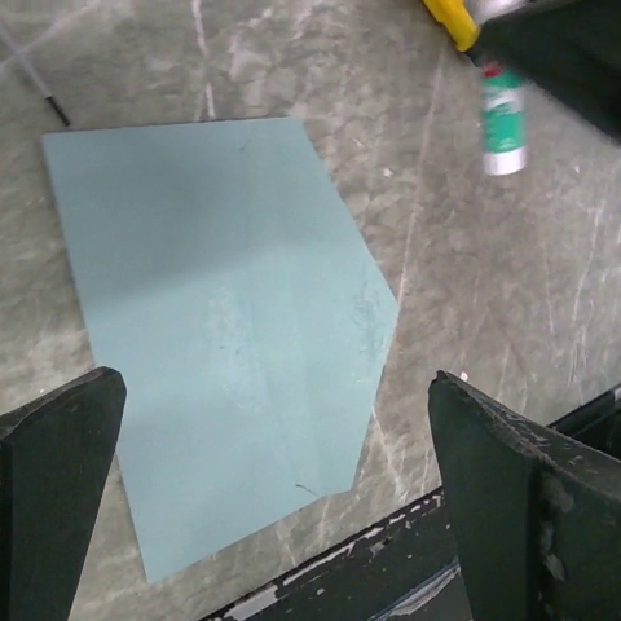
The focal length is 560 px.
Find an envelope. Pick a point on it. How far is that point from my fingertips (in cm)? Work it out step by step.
Where the fingertips would meet: pixel (273, 379), depth ≈ 14.9 cm
Envelope: pixel (221, 324), depth ≈ 28.9 cm
Forward = object depth − fingertip depth = 28.9 − 14.9 = 14.0 cm
Right of the fingertips ≈ -3.2 cm
Down from the fingertips ≈ -1.2 cm
Distance = √(forward² + right² + down²) = √(14.0² + (-3.2)² + (-1.2)²) = 14.4 cm
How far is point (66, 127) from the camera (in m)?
0.242
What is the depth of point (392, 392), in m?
0.369
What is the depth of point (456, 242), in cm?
39.3
